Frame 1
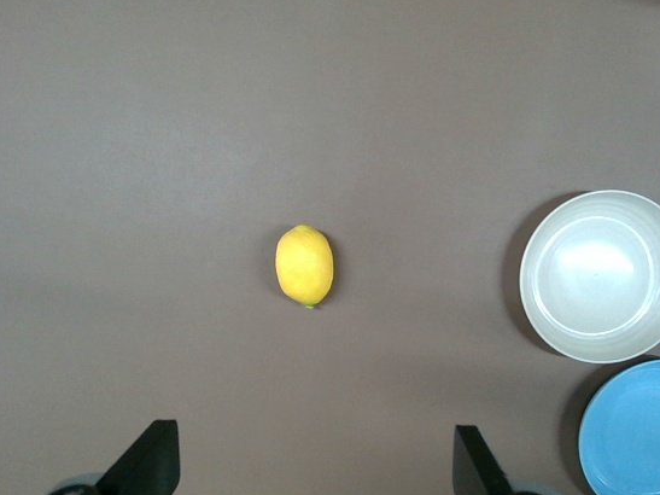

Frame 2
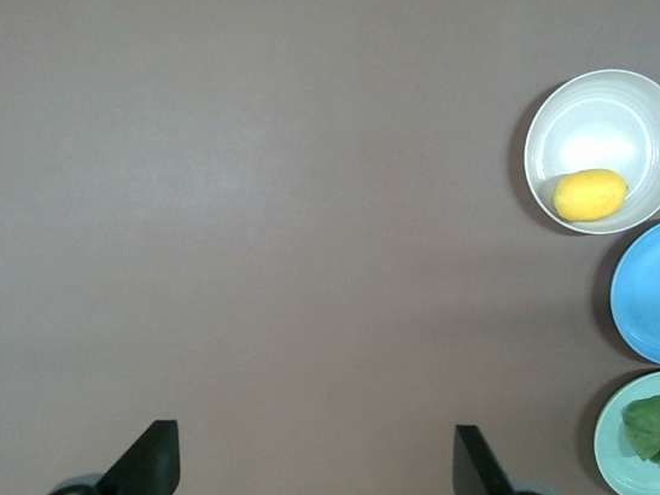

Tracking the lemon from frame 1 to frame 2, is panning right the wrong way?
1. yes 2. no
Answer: 2. no
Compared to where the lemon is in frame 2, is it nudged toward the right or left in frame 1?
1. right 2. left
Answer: 2. left
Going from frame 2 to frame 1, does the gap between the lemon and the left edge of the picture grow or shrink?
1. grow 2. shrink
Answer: 2. shrink
